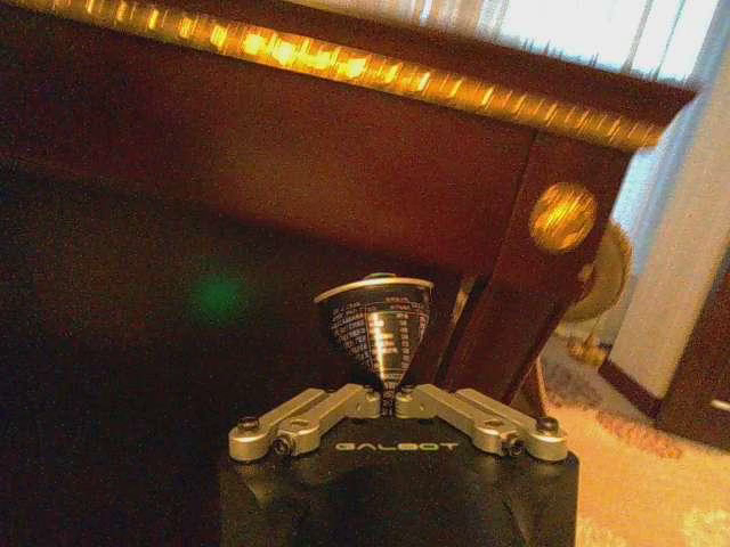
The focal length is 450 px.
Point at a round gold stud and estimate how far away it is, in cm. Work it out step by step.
Location: (561, 215)
Endpoints: (546, 250), (579, 185)
Span in the image = √((579 − 546)² + (250 − 185)²) = 73 px
Real span ≈ 5.0 cm
Distance = focal length × real span ÷ span in the image = 450 × 5.0 ÷ 73 = 30.8 cm
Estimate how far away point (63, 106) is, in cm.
33.0
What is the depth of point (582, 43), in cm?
236.0
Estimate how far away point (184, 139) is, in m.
0.329
